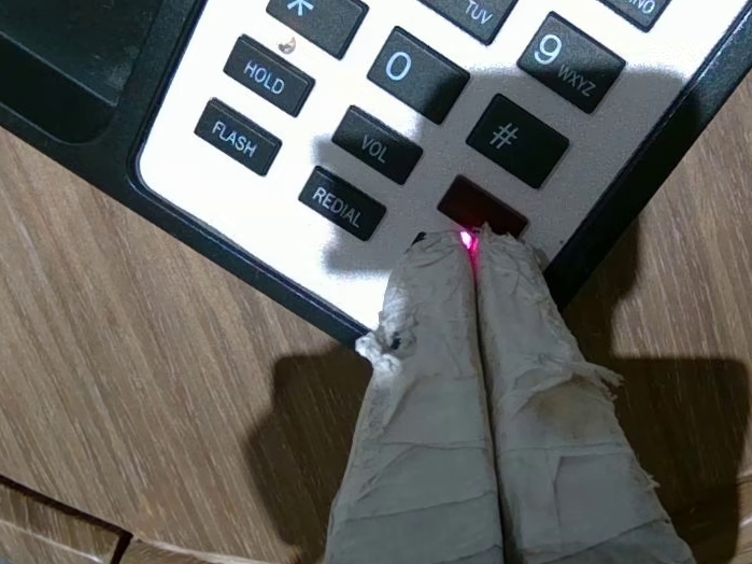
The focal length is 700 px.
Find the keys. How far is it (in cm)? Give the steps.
Location: (417, 68)
Edges: (381, 52), (456, 101)
Size in pixels = sqrt((456 - 381)^2 + (101 - 52)^2) = 90 px
Actual size ≈ 1.5 cm
Distance = focal length * actual size / size in pixels = 700 * 1.5 / 90 = 11.7 cm
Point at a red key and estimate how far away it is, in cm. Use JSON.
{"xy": [485, 206], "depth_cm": 12.2}
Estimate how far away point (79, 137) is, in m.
0.128
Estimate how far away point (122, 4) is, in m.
0.125
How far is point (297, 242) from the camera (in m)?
0.130
